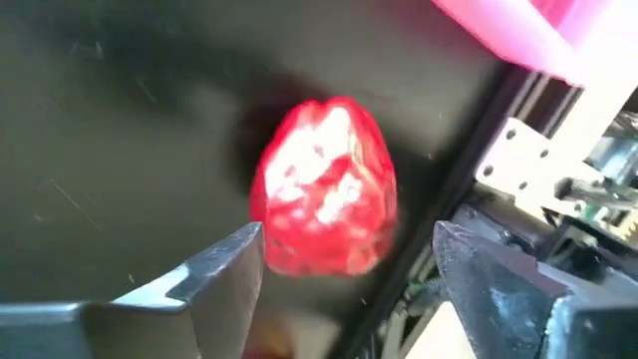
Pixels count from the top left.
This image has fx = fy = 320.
* **distance from camera to the metal frame rail near x=531, y=98:** 0.23 m
* **the spot at x=211, y=229 z distance from camera:** 0.19 m
* **closest between the spot at x=38, y=123 and the spot at x=330, y=84:** the spot at x=38, y=123
* **camera range to the spot at x=361, y=140:** 0.14 m
* **closer to viewer the spot at x=183, y=21 vs the spot at x=401, y=271:** the spot at x=183, y=21
* **the spot at x=267, y=213 camera distance:** 0.14 m
